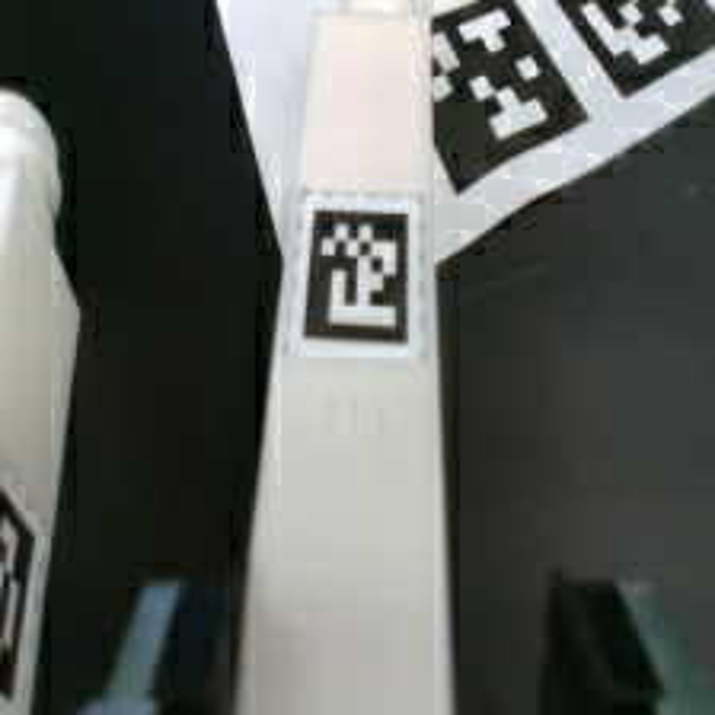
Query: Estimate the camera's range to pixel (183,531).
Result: ~11.4 cm
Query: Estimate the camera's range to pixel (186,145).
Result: ~16.3 cm
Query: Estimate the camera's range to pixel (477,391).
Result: ~12.5 cm
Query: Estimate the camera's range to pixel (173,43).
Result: ~18.4 cm
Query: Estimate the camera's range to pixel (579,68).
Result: ~16.9 cm
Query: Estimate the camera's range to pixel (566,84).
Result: ~16.6 cm
